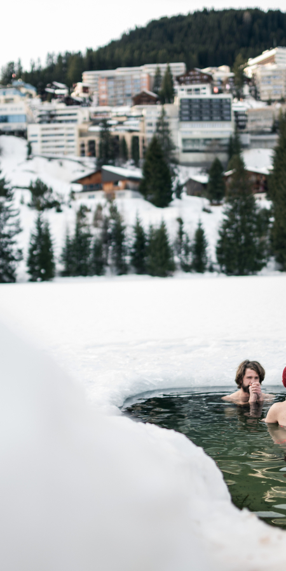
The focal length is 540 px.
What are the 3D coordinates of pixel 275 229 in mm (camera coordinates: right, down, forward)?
(9991, -4193, 40469)

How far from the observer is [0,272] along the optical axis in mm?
40750

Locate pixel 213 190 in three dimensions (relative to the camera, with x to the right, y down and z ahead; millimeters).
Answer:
(8178, -11038, 61938)

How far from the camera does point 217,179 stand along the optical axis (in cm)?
6219

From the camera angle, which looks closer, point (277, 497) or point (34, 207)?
point (277, 497)

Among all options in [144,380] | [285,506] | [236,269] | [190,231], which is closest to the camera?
[285,506]

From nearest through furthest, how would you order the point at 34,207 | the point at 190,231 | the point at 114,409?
the point at 114,409, the point at 190,231, the point at 34,207

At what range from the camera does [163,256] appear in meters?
42.7

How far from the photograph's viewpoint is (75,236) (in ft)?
143

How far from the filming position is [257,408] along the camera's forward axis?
18.9 feet

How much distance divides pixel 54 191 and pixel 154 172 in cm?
1905

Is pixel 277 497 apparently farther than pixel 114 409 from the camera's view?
No

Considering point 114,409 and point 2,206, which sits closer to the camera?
point 114,409

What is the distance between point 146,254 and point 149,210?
1425 centimetres

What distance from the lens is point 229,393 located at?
261 inches

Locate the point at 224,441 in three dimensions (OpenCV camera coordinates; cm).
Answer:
(71, 138, 472)

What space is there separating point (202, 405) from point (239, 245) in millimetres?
37259

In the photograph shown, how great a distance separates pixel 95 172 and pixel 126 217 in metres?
14.5

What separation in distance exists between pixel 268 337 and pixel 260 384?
3.64m

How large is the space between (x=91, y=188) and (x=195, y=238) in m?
27.2

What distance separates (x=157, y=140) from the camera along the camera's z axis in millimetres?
60000

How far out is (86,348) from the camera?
29.2 feet

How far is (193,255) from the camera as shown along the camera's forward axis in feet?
146
